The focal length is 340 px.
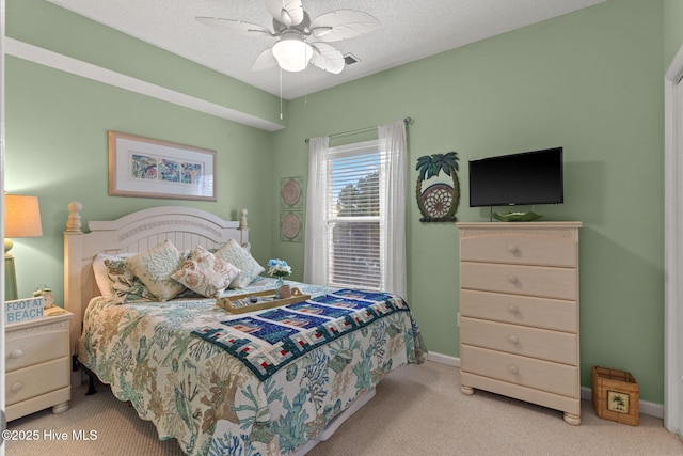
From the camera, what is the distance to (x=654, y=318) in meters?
2.27

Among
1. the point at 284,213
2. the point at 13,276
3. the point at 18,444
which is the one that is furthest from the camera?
the point at 284,213

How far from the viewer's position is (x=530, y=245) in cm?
231

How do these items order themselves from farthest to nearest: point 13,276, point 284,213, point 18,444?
point 284,213 → point 13,276 → point 18,444

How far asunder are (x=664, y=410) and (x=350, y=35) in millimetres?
3113

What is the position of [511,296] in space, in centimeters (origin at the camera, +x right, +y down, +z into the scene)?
(119, 48, 238)

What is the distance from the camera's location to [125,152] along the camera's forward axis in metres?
3.07

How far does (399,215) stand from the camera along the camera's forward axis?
330 cm

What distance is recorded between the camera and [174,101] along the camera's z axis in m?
3.41

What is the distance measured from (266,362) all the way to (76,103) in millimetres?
2725

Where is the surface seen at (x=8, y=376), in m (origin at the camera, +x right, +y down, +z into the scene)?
(-2.04, 0.91, 2.08)

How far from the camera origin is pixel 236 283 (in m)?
3.04

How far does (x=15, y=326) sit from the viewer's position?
83.4 inches

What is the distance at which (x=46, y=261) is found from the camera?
2.62 meters

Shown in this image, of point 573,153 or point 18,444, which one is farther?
point 573,153

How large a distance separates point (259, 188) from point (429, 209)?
2194 mm

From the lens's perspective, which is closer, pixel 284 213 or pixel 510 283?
pixel 510 283

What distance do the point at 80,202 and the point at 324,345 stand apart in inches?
95.4

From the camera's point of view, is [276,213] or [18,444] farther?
[276,213]

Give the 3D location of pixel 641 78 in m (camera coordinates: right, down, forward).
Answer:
(2.03, -1.01, 2.30)

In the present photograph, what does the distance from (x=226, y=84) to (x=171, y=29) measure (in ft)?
2.80

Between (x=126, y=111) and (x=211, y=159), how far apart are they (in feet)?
2.95

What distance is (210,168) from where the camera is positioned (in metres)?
3.75
